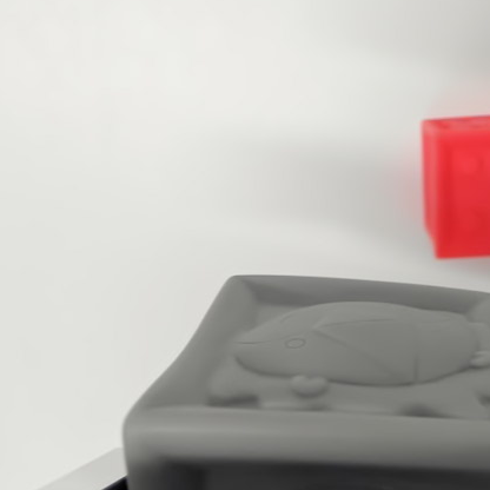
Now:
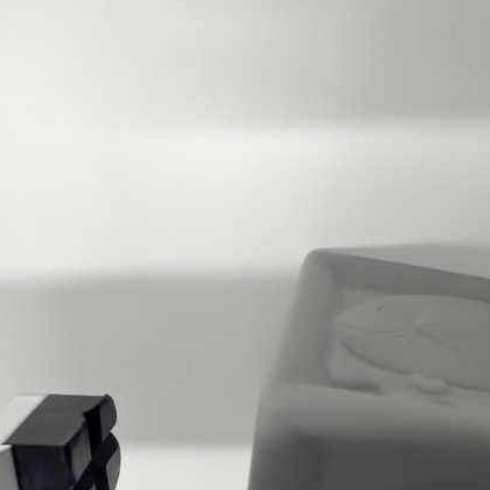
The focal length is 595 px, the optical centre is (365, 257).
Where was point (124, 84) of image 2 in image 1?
out of view
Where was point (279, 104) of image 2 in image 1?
out of view
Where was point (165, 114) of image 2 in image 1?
out of view
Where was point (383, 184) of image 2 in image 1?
out of view
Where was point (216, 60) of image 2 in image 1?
out of view
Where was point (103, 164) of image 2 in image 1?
out of view
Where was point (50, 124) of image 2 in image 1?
out of view
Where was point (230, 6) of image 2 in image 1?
out of view
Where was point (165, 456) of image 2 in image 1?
out of view
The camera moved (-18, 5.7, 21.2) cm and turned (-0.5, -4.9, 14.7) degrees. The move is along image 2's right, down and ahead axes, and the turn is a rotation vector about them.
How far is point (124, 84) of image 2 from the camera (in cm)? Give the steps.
Same point in image 1: out of view, so can't triangulate
Estimated depth ≈ 10.7 cm
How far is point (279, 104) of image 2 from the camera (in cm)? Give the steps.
Same point in image 1: out of view, so can't triangulate
Estimated depth ≈ 10.7 cm
